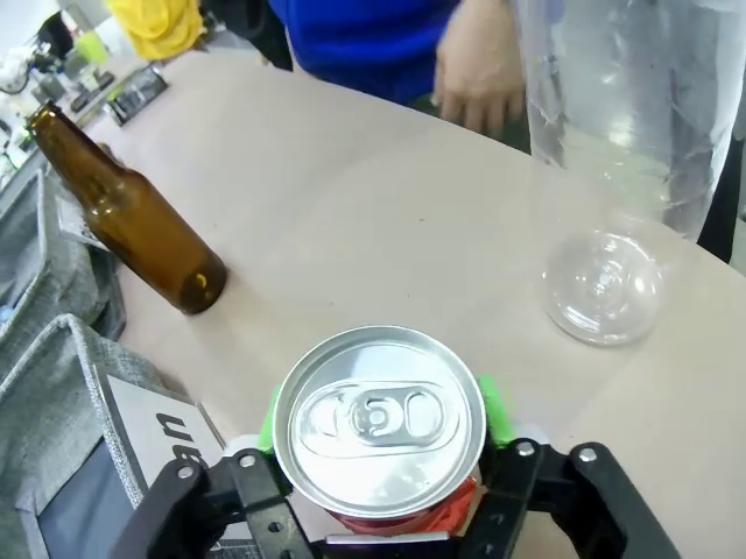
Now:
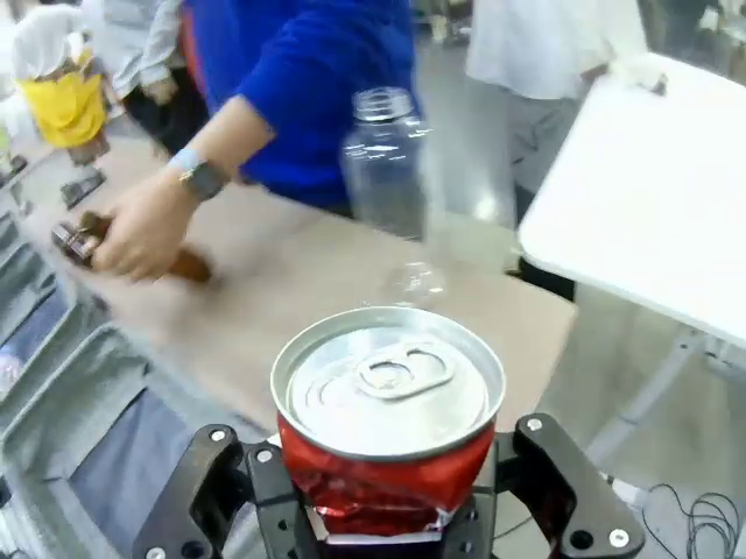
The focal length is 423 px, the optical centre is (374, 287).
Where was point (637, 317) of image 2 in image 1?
out of view
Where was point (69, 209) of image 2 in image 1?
[121, 125]
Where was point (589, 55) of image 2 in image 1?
out of view
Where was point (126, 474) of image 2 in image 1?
[96, 538]
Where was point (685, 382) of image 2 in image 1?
out of view
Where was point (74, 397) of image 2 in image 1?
[39, 411]
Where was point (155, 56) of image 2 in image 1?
out of view
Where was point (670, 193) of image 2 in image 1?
out of view
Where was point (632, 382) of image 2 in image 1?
out of view
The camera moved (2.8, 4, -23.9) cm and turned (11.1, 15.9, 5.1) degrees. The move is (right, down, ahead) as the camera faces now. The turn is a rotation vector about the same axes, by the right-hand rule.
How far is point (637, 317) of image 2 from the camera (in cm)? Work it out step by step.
Same point in image 1: out of view, so can't triangulate
Depth by eye ≈ 124.7 cm
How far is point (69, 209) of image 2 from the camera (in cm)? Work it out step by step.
Same point in image 1: (121, 125)
Lens distortion: too large to triangulate
Depth by eye ≈ 79.9 cm
